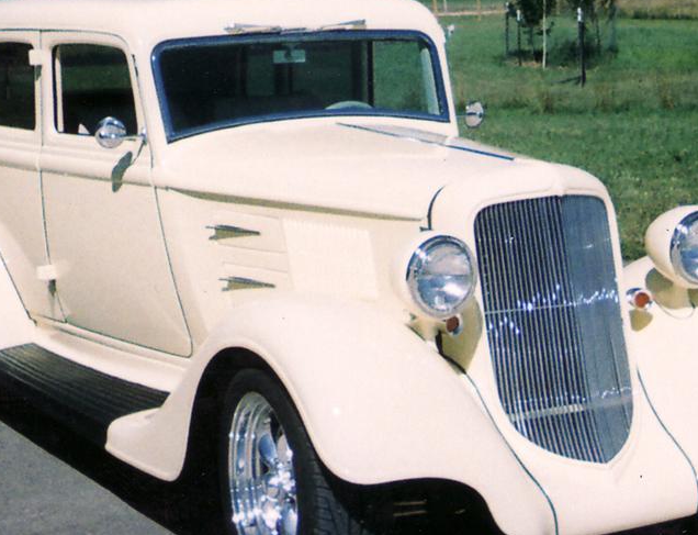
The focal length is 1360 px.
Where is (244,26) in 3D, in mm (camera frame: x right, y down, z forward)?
(-442, -1013, 5713)

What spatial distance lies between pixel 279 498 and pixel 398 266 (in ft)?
2.93

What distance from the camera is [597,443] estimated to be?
440cm

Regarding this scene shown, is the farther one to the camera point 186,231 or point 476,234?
point 186,231

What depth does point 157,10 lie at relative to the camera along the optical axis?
5.68 metres

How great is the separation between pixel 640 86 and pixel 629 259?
15857mm

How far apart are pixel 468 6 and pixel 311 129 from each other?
5932 cm

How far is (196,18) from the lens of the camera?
5.70 m

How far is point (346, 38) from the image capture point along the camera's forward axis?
596cm

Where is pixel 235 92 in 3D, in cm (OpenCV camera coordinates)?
(-48, -73, 568)

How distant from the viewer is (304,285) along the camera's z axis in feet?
16.1

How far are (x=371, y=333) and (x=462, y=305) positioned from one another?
0.97 feet

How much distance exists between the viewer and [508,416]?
432 centimetres

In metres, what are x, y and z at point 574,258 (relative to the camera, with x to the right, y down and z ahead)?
(0.75, -0.03, 4.49)

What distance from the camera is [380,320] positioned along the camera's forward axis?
171 inches

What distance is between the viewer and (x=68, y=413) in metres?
5.50

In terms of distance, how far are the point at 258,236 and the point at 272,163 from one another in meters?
0.28

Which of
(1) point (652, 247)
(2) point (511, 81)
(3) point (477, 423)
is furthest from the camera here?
(2) point (511, 81)

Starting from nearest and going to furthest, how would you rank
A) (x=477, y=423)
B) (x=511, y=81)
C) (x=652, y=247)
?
(x=477, y=423) → (x=652, y=247) → (x=511, y=81)

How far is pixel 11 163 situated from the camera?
6462mm

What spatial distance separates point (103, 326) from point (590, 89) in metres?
20.7

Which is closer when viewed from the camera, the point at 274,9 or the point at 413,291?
the point at 413,291

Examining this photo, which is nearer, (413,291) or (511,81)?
(413,291)
